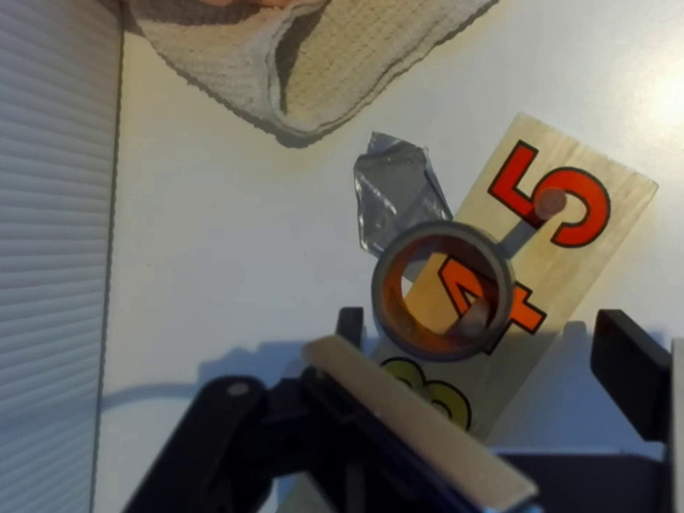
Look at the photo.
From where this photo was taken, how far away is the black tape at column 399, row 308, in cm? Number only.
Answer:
19.1
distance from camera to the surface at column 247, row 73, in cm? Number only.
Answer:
20.8
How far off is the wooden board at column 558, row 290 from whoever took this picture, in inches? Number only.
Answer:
7.2
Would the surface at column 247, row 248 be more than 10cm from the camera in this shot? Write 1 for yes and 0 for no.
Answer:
1
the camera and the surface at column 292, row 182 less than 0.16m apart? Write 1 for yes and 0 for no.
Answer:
0
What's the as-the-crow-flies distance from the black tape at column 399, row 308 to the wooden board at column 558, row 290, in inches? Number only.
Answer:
2.3
